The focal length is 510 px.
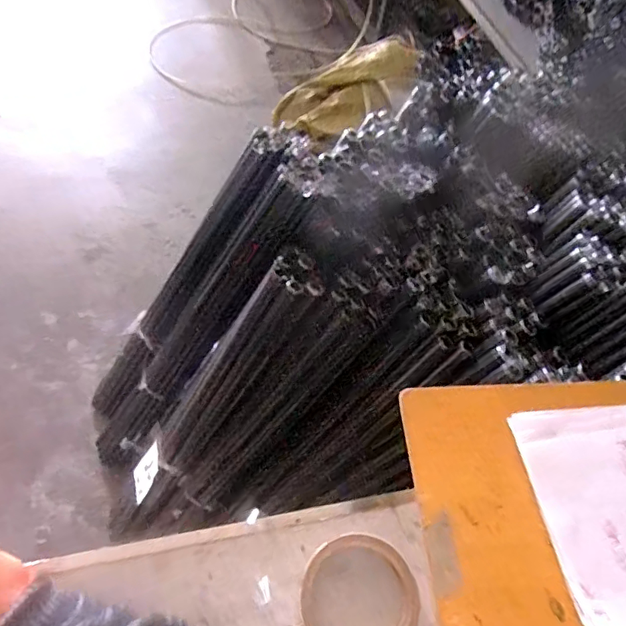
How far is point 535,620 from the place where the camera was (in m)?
0.307

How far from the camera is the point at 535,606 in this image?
31.2 centimetres

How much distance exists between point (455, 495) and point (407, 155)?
1.818ft

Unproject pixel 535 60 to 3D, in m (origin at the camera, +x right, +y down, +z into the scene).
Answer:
(0.397, -0.451, 0.917)

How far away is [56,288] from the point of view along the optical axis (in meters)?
1.475

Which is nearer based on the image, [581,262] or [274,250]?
[581,262]

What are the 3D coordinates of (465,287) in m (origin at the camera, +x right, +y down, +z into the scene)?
(0.201, -0.034, 0.679)

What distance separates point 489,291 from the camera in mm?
674

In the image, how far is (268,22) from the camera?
7.458ft

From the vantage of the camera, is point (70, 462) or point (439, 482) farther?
point (70, 462)

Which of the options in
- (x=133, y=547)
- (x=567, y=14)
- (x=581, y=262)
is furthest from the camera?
(x=567, y=14)

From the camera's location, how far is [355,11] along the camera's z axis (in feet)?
7.235

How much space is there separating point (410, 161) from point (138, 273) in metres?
1.014

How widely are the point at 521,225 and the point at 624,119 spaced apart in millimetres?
216

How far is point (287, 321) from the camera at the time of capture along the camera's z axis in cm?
69.3

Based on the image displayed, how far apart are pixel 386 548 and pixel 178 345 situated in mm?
602

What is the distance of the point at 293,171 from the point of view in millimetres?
652

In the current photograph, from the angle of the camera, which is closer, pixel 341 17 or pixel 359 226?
pixel 359 226

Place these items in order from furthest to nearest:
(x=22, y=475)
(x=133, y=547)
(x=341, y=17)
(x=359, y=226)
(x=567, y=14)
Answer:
(x=341, y=17)
(x=22, y=475)
(x=567, y=14)
(x=359, y=226)
(x=133, y=547)

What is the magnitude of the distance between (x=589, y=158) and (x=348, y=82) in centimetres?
99.2

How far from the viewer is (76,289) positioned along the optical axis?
1462 mm

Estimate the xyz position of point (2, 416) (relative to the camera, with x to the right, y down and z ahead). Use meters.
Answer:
(-0.795, 0.265, 1.317)

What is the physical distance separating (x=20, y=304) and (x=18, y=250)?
19.7 cm
